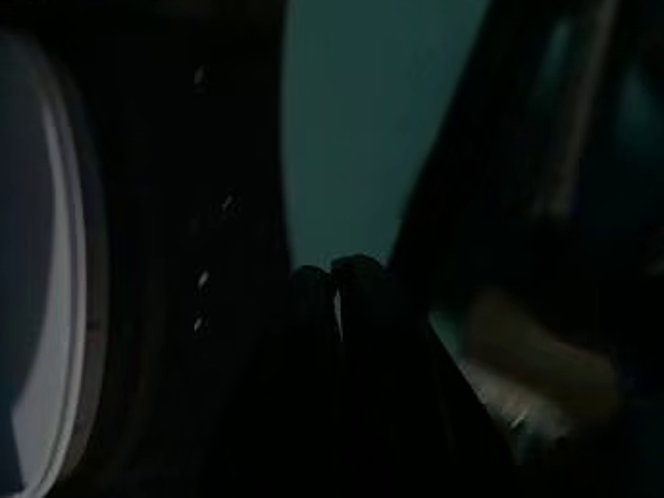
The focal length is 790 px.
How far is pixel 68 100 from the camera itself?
312 mm

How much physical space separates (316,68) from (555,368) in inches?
2.72

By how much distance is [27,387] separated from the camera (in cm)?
33.0

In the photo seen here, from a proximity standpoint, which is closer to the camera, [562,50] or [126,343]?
[562,50]

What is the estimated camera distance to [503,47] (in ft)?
0.346

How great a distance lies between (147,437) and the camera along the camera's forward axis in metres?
0.310

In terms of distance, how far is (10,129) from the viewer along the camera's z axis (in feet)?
1.008

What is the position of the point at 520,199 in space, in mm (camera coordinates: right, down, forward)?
(25, -7, 107)

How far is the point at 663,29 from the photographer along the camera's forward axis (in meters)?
0.088

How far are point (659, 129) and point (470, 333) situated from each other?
3.7cm

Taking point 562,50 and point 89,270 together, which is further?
point 89,270

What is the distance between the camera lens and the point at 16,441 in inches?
13.42

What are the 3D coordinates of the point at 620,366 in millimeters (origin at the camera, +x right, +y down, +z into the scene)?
(35, 14, 99)

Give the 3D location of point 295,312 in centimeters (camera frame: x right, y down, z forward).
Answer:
(-0.4, 0.7, 8.7)

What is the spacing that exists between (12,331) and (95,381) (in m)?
0.041

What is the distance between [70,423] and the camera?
0.325m

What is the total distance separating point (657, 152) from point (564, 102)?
0.042ft

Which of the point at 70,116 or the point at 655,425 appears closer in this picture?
the point at 655,425

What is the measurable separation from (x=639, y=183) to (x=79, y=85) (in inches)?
11.06

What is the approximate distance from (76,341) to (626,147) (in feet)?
0.849

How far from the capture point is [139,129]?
29.0 centimetres
